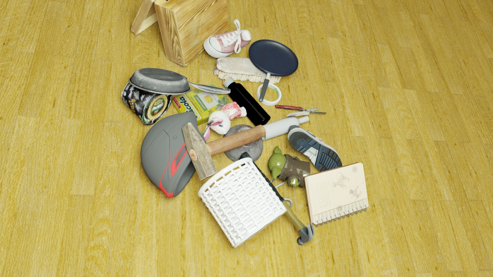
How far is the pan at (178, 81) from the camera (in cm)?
114.0
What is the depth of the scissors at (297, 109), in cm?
130.7
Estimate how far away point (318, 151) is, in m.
1.18
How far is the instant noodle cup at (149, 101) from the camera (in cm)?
114.6
